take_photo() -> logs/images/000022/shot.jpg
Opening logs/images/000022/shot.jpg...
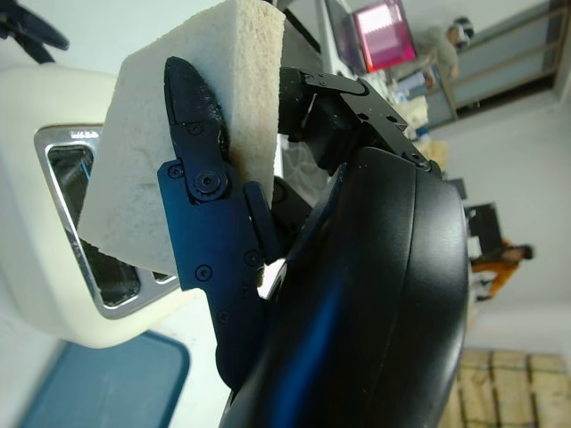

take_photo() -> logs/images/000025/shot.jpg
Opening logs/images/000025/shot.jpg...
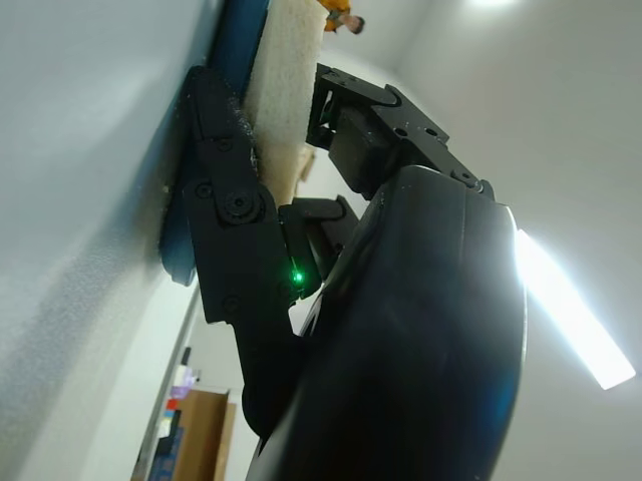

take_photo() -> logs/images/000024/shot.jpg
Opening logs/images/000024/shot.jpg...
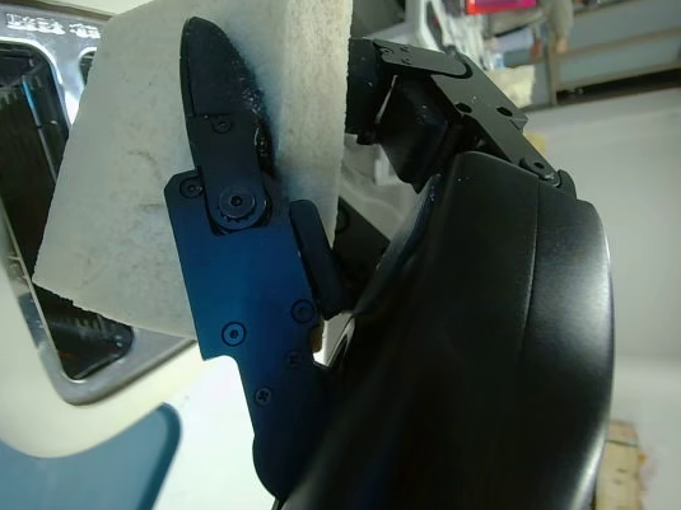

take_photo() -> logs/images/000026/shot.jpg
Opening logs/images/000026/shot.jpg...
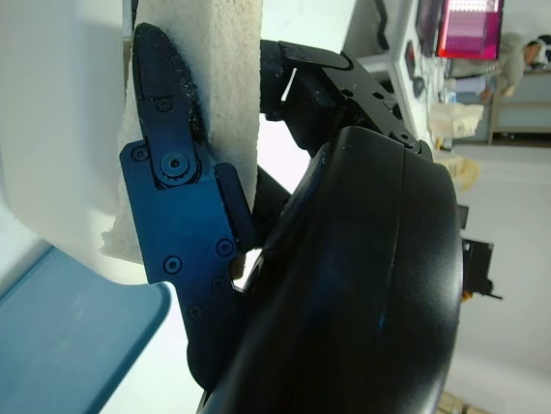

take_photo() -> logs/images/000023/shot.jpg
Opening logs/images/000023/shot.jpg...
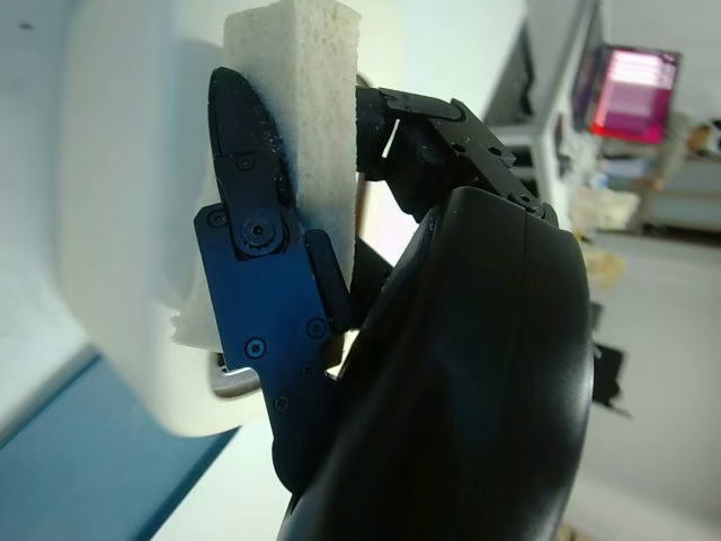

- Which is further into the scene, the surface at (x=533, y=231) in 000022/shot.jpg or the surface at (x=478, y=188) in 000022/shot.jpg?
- The surface at (x=478, y=188) in 000022/shot.jpg.
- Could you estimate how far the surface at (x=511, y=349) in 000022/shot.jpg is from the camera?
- 8.3 feet or so.
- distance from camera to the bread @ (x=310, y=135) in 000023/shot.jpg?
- Somewhere near 0.3 feet.
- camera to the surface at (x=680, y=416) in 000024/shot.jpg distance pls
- Approximately 8.7 feet.
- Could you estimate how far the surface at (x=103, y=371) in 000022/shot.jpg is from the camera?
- It's roughly 1.0 feet from the lens.
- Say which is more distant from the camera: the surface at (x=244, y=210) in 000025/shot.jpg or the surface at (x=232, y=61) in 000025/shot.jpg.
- That would be the surface at (x=232, y=61) in 000025/shot.jpg.
